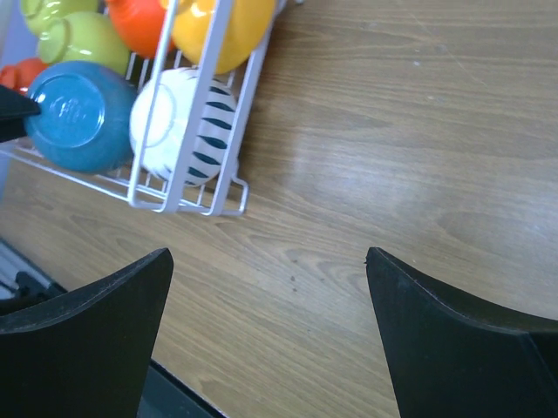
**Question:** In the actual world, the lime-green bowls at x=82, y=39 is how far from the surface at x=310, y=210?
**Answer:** Approximately 31.3 cm

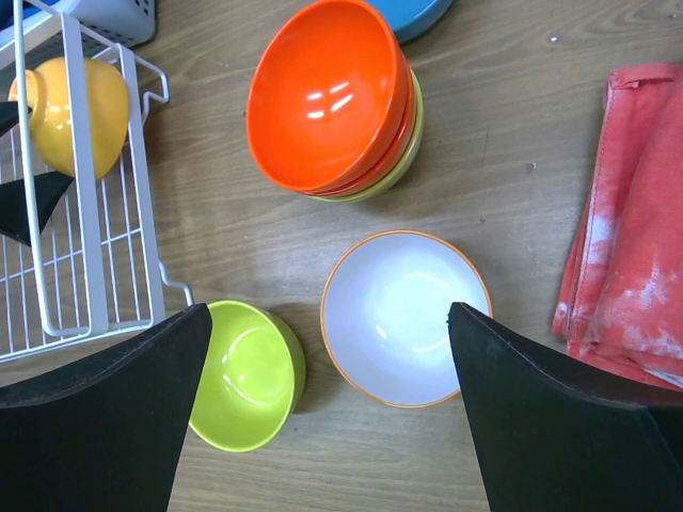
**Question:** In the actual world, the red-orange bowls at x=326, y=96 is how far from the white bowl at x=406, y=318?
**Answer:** Approximately 16.3 cm

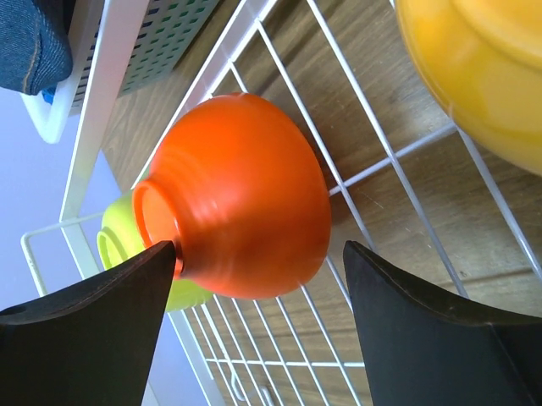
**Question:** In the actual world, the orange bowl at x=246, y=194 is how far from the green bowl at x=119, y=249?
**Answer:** Approximately 13.5 cm

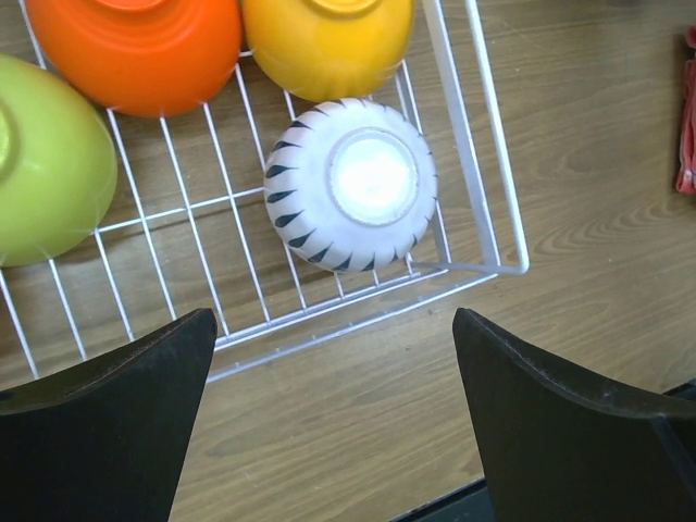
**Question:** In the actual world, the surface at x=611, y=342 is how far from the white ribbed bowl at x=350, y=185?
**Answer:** Approximately 34.4 cm

